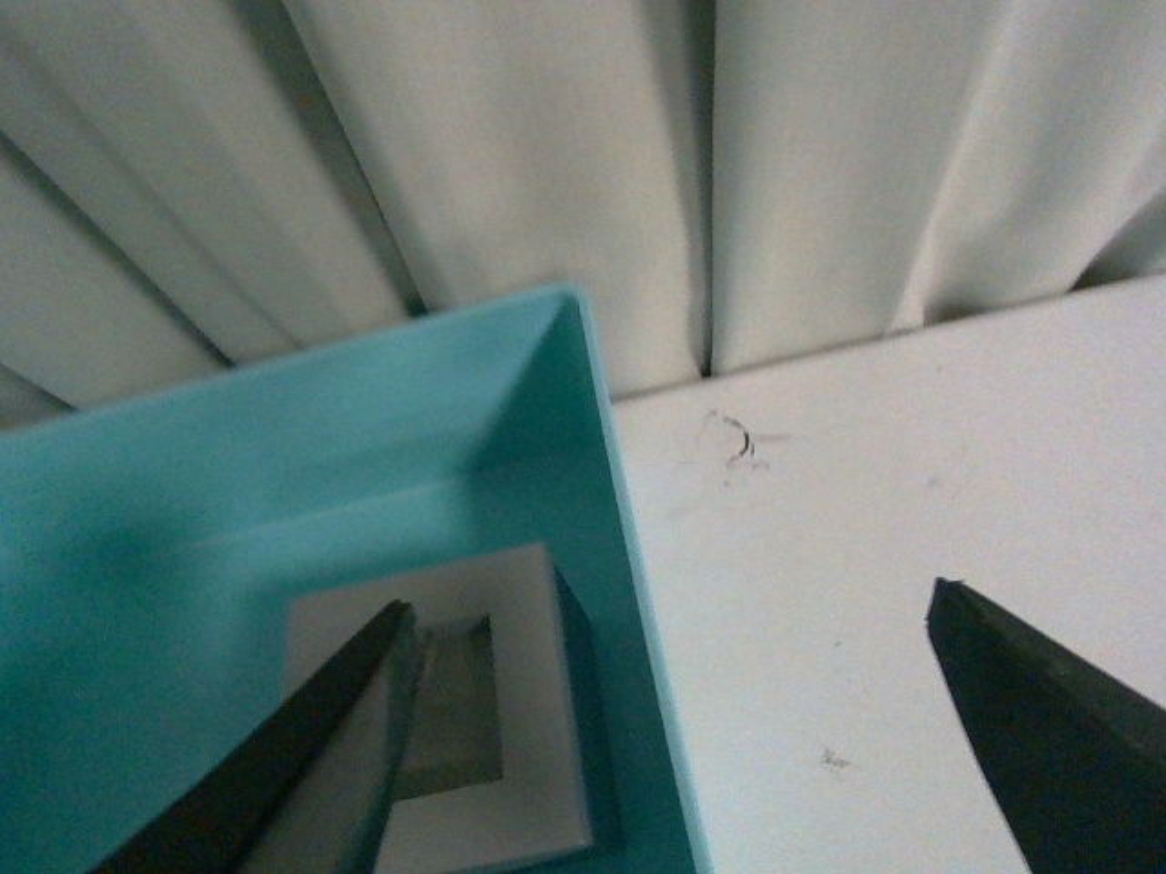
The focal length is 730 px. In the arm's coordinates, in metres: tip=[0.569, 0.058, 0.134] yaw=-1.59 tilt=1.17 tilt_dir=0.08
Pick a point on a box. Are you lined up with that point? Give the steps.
Box: pixel (168, 519)
Where the gripper would land, going straight down: (727, 834)
Gap right in the image ≈ -0.249 m
Gap up in the image ≈ 0.134 m
Image right, in the arm's axes = (cos(yaw), sin(yaw)) = (cos(-1.59), sin(-1.59)) = (-0.019, -1.000)
Image up, in the arm's axes = (-sin(yaw), cos(yaw)) = (1.000, -0.019)
Move = gap right × image right + gap up × image up = -0.249 × (-0.019, -1.000) + 0.134 × (1.000, -0.019) = (0.139, 0.246) m
Goal = tip + move = (0.569, 0.058) + (0.139, 0.246) = (0.708, 0.304) m
Distance to move = √(0.139² + 0.246²) = 0.283 m
Lined up (within 0.02 m)? 0.283 ≥ 0.02, so no
